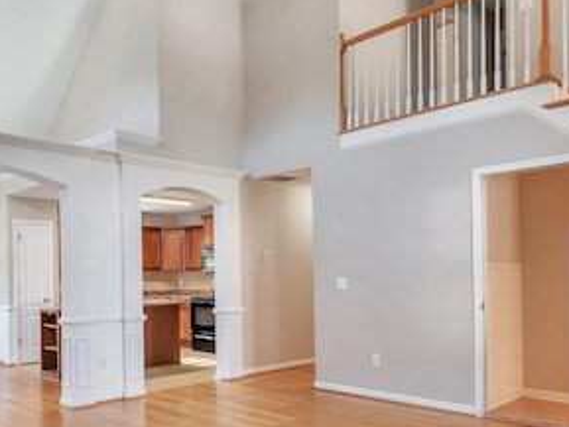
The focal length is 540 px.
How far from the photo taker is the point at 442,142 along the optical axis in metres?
5.14

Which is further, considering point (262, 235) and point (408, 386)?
point (262, 235)

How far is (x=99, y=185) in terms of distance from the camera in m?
5.32

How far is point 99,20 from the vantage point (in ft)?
22.1

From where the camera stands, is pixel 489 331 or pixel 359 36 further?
pixel 359 36

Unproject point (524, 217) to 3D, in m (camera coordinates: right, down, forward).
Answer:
(2.29, 0.08, 5.57)

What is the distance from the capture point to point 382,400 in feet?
17.1

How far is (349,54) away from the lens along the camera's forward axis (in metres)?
5.99

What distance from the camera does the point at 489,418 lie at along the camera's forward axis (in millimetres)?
4567

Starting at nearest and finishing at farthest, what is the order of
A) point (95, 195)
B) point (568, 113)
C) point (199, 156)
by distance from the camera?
1. point (568, 113)
2. point (95, 195)
3. point (199, 156)

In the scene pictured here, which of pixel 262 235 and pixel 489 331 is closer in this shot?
pixel 489 331

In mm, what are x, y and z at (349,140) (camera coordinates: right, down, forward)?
(629, -705, 5806)

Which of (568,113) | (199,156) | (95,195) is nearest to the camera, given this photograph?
(568,113)

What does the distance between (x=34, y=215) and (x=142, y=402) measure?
13.5 feet

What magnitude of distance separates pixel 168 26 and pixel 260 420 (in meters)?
4.26

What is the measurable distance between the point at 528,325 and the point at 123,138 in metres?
4.41

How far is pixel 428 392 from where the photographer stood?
4973 millimetres

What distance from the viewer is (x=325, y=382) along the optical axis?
5.67m

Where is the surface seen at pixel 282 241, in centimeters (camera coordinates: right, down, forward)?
(-6, 40, 718)

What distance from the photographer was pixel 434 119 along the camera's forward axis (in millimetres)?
5200

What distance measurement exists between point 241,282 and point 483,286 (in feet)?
9.22

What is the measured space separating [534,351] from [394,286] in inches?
59.1

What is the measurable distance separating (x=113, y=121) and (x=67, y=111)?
4.00 feet
